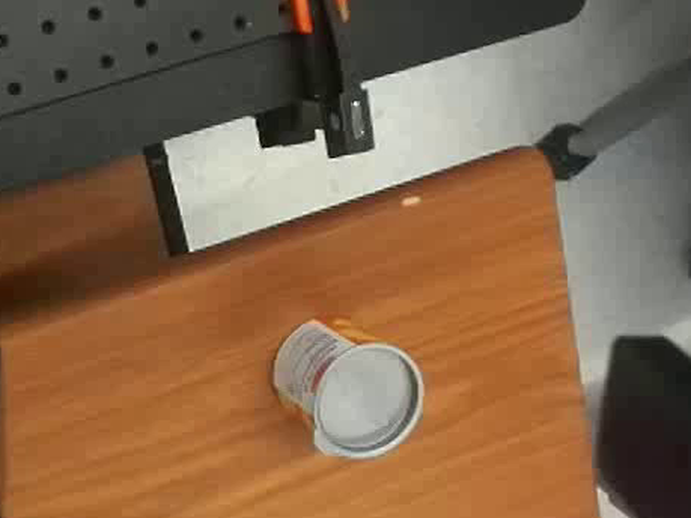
Q: Does point <136, 417> lie beyond 1000 millimetres of the camera?
A: no
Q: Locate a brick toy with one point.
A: can't see any brick toy
Q: camera to the can distance pls
Use millimetres.
A: 577 millimetres
